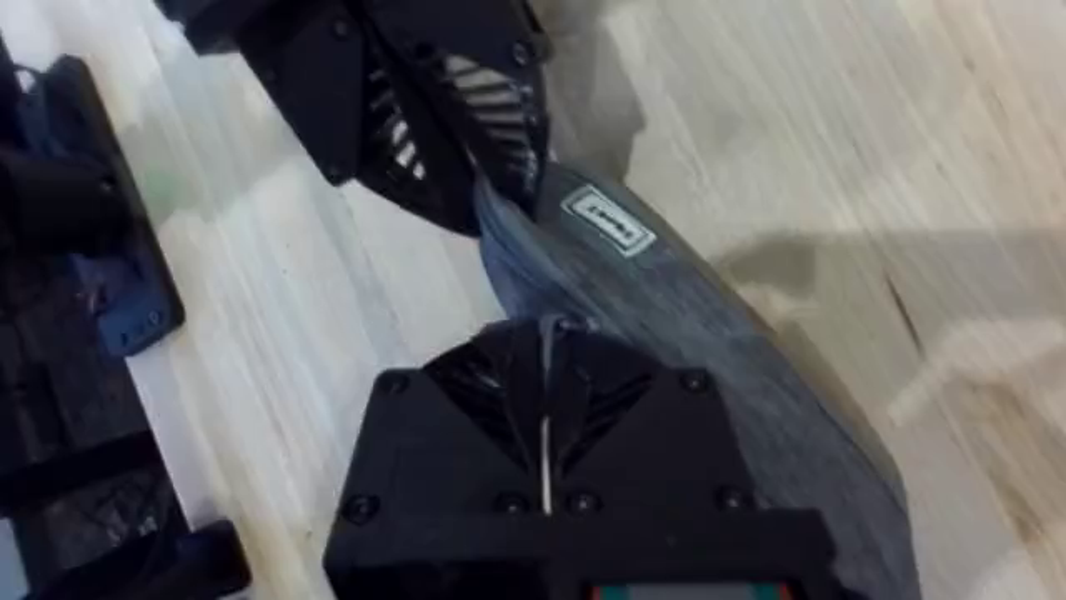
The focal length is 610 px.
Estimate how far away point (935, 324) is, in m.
0.244
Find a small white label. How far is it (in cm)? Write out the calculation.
Position in the image: (587, 205)
Opposite edges: (574, 193), (645, 249)
Size in pixels = √((645 − 574)² + (249 − 193)²) = 90 px
Physical size ≈ 3.7 cm
Distance from the camera = focal length × physical size ÷ size in pixels = 610 × 3.7 ÷ 90 = 25.1 cm
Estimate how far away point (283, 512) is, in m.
0.383
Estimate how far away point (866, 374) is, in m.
0.254
